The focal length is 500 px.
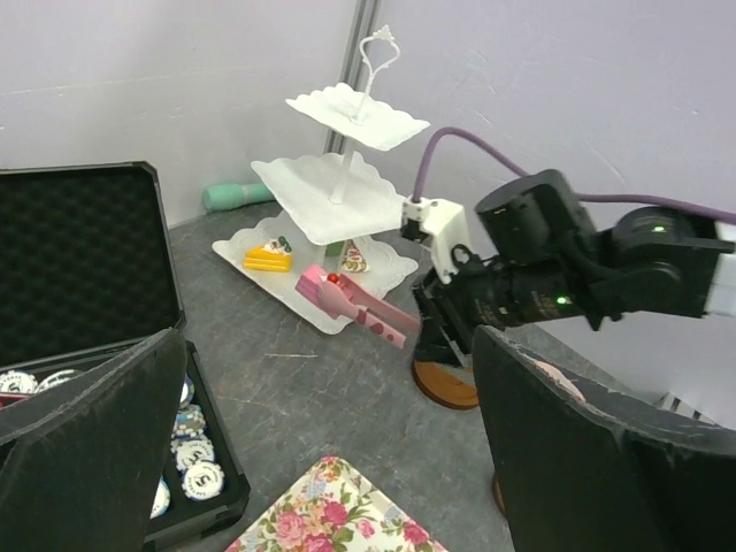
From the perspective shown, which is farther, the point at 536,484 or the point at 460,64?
the point at 460,64

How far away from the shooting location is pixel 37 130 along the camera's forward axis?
57.3 centimetres

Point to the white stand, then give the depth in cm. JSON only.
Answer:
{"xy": [345, 196], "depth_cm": 72.9}

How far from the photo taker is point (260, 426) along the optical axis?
561 mm

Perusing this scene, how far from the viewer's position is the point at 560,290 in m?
0.40

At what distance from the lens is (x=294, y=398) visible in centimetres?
60.2

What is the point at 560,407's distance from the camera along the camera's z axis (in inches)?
3.75

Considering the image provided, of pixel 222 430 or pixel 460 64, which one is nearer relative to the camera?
pixel 222 430

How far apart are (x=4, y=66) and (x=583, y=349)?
2.951 ft

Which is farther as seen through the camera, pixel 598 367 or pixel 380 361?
pixel 598 367

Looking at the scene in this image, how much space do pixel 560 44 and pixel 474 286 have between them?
1.468 feet

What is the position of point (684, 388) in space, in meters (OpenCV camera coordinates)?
(0.473, 0.168, 0.773)

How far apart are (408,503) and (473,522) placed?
2.84 inches

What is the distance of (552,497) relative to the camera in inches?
3.92

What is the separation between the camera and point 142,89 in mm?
647

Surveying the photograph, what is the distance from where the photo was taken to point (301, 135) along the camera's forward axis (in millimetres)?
940

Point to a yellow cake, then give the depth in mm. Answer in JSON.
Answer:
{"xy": [270, 257], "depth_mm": 744}

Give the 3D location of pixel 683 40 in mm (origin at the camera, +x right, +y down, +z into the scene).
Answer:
(379, -283, 622)

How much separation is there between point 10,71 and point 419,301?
1.678 ft
